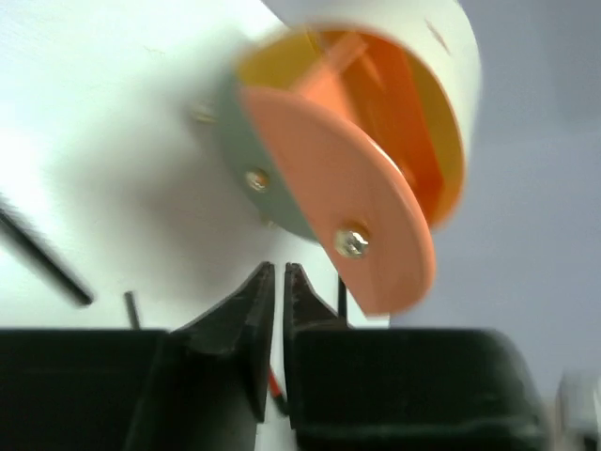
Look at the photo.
Q: hey which is further back, the surface at (256, 176) or the surface at (583, 314)
A: The surface at (583, 314) is deeper.
Q: How far is the surface at (445, 298) from where the picture was taken?
A: That's 769 millimetres.
Q: distance from camera to the surface at (234, 182)?
A: Close to 431 millimetres.
Q: What's the camera-distance offset of the surface at (114, 28) beyond the surface at (398, 34)?
A: Approximately 67 millimetres.
